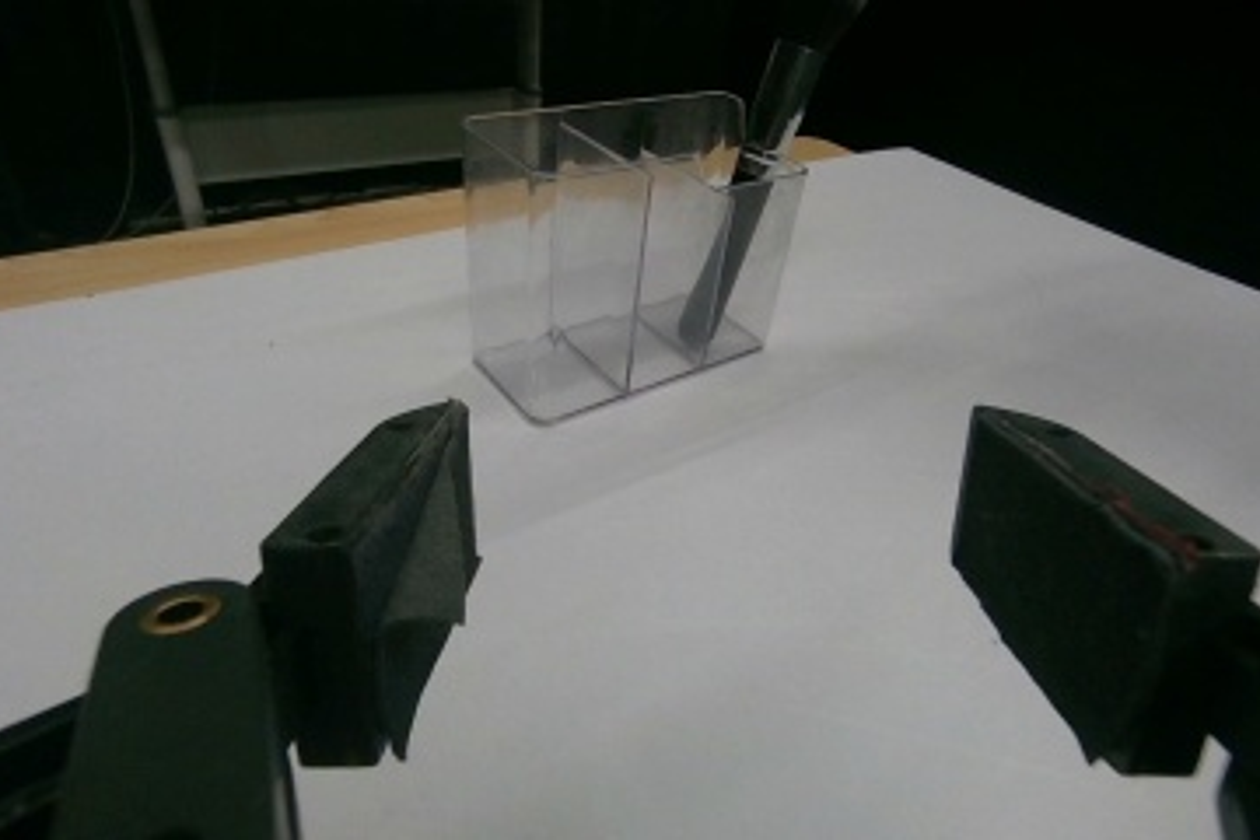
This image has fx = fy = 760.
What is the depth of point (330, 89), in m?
1.503
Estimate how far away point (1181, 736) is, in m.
0.072
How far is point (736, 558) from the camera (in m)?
0.255
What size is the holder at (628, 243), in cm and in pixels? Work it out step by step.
Real span ~ 13.2 cm
Edges: (470, 271), (787, 244)
Span in the image = sqrt((787 - 470)**2 + (271 - 244)**2) = 318 px
